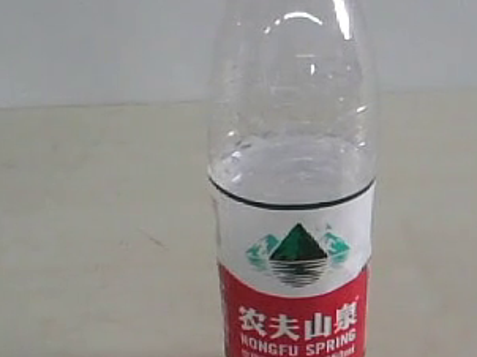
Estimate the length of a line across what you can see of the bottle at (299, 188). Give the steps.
True size ≈ 5.8 cm
Endpoints: (212, 188), (373, 188)
Size in the image = 373 − 212 = 161 px
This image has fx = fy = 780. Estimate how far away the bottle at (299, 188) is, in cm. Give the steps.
Depth = focal length × true size ÷ size in the image = 780 × 5.8 ÷ 161 = 28.1 cm
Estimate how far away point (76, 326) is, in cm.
41.9
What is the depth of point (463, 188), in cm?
54.1
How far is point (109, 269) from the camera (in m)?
0.462
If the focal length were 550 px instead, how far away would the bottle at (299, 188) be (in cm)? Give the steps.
Depth = focal length × true size ÷ size in the image = 550 × 5.8 ÷ 161 = 19.8 cm
